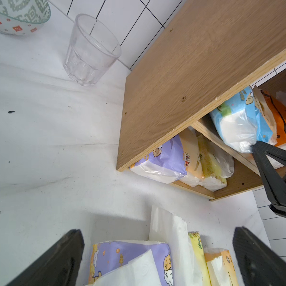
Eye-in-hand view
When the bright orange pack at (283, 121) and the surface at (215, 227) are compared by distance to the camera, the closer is the bright orange pack at (283, 121).
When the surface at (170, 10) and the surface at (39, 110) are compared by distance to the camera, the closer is the surface at (39, 110).
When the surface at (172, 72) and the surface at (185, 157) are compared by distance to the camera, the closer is the surface at (172, 72).
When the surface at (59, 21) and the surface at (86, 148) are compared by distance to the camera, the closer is the surface at (86, 148).
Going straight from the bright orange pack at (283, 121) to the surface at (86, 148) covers 38.0 cm.
